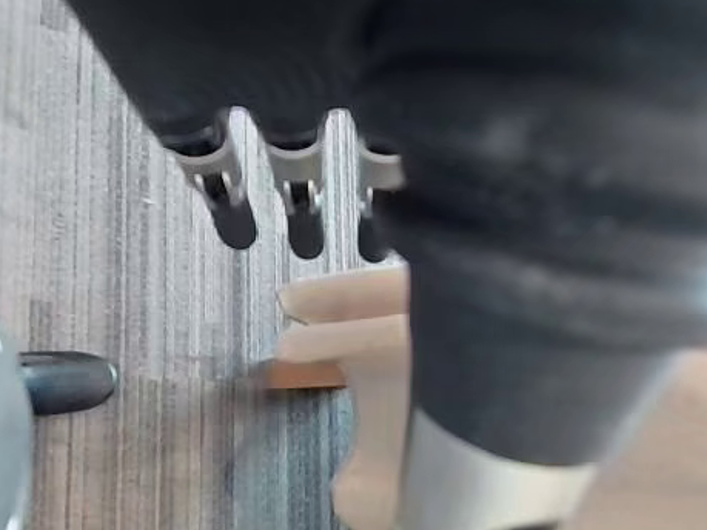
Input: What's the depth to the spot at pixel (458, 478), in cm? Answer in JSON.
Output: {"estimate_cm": 6.5}
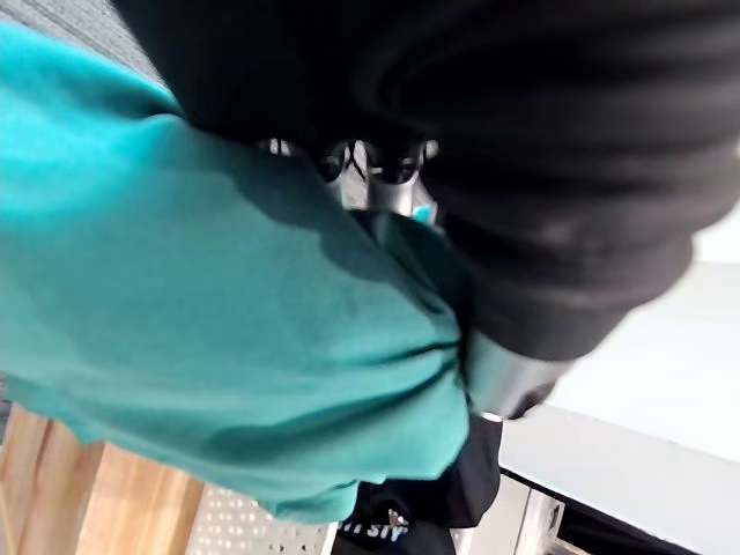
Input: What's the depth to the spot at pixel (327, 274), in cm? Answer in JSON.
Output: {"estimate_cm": 7.0}
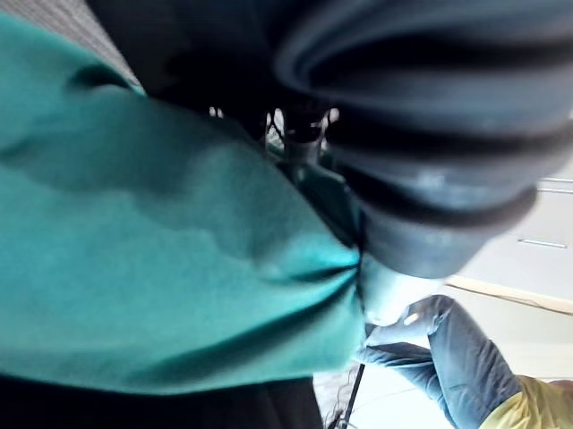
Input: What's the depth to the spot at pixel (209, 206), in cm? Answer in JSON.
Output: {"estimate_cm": 8.0}
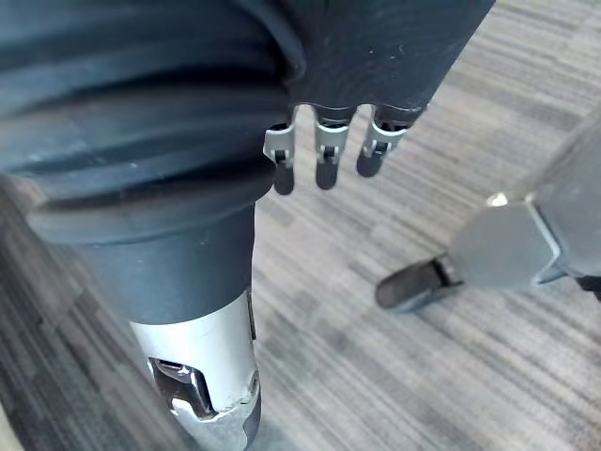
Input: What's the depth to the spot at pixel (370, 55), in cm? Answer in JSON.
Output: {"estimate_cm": 7.5}
